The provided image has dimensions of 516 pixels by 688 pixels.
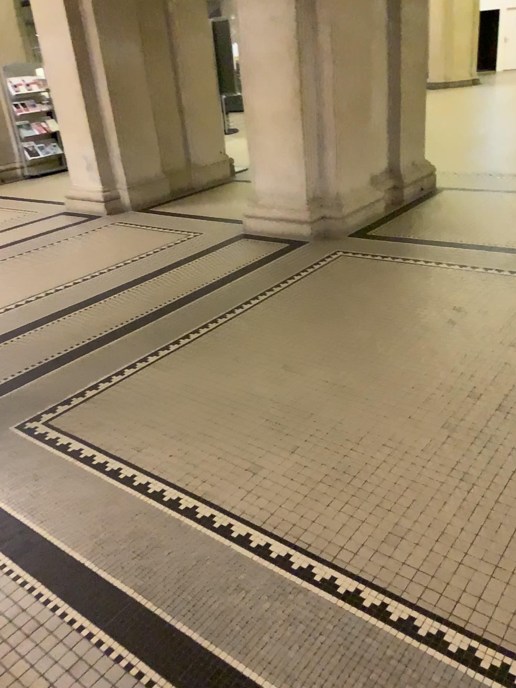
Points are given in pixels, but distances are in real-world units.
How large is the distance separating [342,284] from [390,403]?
1.47m

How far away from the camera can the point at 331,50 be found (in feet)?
14.6

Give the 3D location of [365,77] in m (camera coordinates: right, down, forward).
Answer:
(0.86, -2.14, 4.74)

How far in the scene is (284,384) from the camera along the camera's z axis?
107 inches

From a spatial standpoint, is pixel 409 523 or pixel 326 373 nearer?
pixel 409 523

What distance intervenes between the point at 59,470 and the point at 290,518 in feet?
3.09

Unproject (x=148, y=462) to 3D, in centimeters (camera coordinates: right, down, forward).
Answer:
(-42, 45, 227)

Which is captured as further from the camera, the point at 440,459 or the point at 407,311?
the point at 407,311

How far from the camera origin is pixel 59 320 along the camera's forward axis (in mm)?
3689

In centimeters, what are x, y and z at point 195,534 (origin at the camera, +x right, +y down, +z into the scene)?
(-20, 61, 190)

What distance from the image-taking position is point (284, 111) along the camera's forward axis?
4576 millimetres

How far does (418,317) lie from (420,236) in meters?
1.54

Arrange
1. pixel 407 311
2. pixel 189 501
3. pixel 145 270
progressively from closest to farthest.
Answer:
pixel 189 501 → pixel 407 311 → pixel 145 270

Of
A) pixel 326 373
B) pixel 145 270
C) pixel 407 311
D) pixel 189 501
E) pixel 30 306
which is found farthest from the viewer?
pixel 145 270

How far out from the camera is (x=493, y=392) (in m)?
2.47

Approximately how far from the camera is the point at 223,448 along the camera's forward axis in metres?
2.31

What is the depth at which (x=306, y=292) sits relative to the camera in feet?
12.3

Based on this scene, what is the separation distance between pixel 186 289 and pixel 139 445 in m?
1.79

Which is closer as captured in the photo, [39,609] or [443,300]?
[39,609]

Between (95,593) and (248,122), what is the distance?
403 cm

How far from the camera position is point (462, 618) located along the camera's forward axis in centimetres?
154

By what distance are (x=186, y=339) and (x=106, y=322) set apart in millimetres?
628

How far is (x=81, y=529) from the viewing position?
1.97 meters
